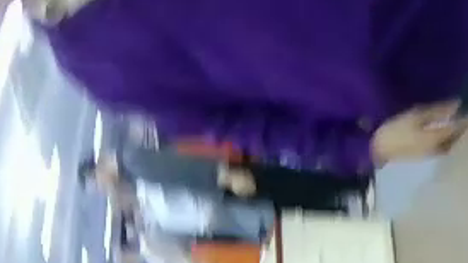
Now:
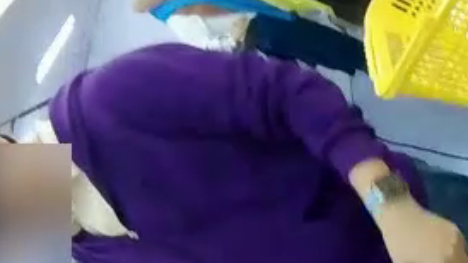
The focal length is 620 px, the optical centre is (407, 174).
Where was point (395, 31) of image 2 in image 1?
out of view
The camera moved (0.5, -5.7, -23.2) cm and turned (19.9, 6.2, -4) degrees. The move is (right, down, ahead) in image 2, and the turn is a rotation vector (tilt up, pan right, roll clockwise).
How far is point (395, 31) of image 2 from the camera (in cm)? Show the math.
In image 1: out of view, so can't triangulate
Estimated depth ≈ 93.2 cm
